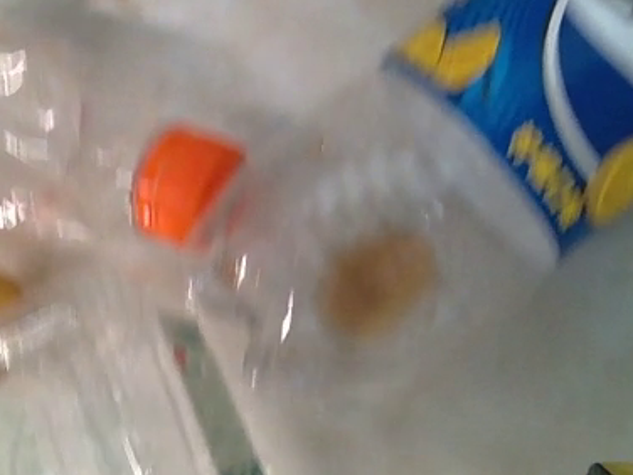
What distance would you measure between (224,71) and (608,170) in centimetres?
12.1

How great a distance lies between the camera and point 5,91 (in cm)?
16.7

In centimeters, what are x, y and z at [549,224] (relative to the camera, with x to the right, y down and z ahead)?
(4.3, -0.2, 12.8)

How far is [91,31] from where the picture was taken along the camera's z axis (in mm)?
222

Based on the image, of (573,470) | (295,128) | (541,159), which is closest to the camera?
(541,159)

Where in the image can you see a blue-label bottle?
[623,56]

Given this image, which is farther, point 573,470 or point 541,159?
point 573,470

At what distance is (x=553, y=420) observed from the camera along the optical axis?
163 mm

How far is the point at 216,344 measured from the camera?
173mm

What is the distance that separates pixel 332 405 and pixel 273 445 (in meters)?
0.020

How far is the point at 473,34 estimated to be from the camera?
127mm

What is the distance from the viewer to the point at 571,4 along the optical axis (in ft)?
0.403

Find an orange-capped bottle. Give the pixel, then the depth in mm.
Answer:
(187,184), 158 mm

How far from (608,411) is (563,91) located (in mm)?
81

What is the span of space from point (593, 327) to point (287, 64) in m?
0.112

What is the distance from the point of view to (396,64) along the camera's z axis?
134 millimetres

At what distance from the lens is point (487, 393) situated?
168 mm

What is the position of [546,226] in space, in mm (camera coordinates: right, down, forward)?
(43, -2, 129)

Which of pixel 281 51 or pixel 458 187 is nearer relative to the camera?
pixel 458 187
